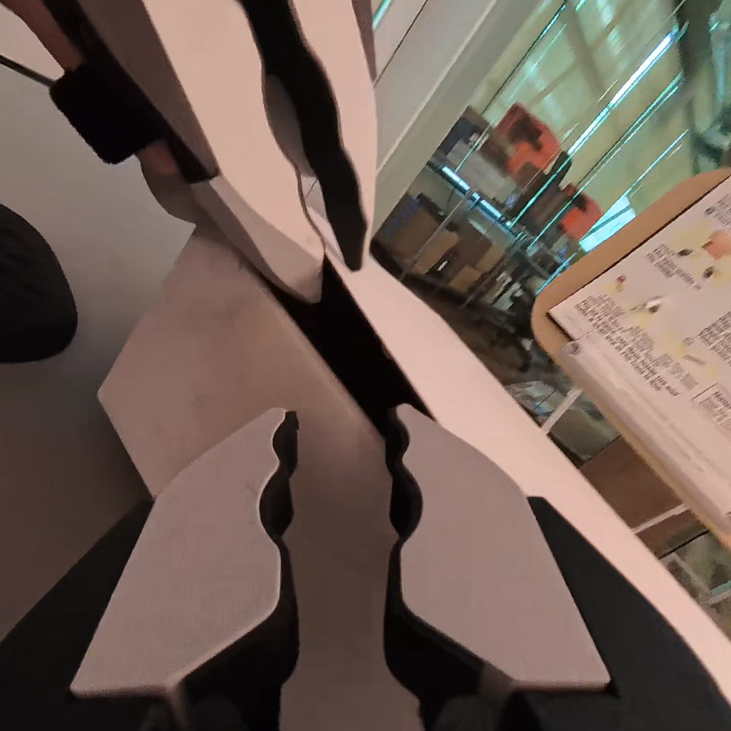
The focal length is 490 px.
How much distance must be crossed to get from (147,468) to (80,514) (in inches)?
1.38

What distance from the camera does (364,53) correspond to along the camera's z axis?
16.9 cm

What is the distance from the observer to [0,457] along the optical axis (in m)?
0.19

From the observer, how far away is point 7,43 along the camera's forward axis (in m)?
0.55

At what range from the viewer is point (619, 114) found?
5.51 metres

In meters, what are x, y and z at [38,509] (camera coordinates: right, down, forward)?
(-0.133, 0.060, 0.185)

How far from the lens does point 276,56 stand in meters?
0.16

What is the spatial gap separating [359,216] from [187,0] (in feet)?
0.24

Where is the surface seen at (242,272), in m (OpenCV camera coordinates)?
(-0.043, -0.029, 0.175)

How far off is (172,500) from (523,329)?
16.922ft

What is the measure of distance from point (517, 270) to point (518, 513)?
5.46 metres

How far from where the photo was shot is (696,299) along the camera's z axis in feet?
1.54

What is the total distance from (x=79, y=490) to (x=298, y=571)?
113 millimetres

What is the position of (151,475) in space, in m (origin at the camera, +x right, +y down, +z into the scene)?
(-0.091, 0.048, 0.197)

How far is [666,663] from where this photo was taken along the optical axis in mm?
60

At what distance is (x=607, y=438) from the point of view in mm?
3458

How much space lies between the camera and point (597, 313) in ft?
1.61
